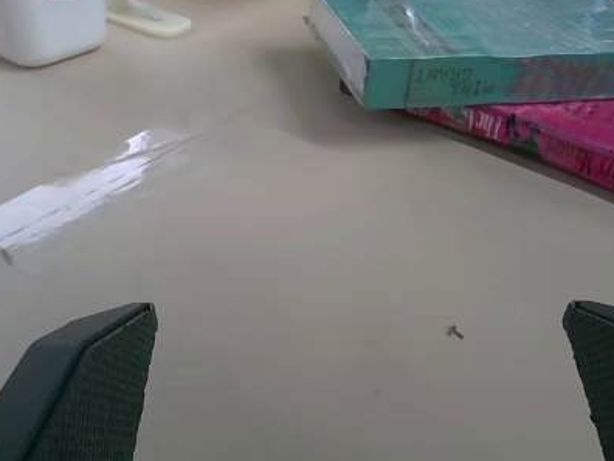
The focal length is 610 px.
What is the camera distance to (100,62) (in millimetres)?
457

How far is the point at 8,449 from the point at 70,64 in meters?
0.440

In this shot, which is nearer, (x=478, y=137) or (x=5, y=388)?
(x=5, y=388)

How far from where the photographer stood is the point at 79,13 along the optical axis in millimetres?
458

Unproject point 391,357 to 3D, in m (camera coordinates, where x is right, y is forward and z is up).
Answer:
(0.033, 0.236, -0.050)

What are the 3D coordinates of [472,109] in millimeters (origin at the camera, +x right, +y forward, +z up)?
(104, 392, 75)

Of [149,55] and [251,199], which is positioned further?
[149,55]

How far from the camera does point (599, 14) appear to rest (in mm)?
456

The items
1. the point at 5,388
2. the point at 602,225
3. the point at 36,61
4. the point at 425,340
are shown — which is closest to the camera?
the point at 5,388

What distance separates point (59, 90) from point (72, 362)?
0.381m

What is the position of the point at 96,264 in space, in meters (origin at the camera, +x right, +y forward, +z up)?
(-0.093, 0.269, -0.016)

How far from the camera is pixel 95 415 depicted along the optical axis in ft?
0.240

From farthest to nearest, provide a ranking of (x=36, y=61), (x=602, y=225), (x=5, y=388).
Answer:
(x=36, y=61), (x=602, y=225), (x=5, y=388)

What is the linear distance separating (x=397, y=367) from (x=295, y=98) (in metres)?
0.248

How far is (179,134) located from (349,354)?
0.196 m

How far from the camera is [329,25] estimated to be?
0.429 m

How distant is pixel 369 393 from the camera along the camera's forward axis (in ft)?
0.721

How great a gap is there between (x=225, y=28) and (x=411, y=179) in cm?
27.4

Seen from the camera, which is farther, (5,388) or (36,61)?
(36,61)

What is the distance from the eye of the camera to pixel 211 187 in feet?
1.073

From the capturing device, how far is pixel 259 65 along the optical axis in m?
0.476

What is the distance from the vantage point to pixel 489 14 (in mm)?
440

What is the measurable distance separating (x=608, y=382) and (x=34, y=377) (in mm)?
78
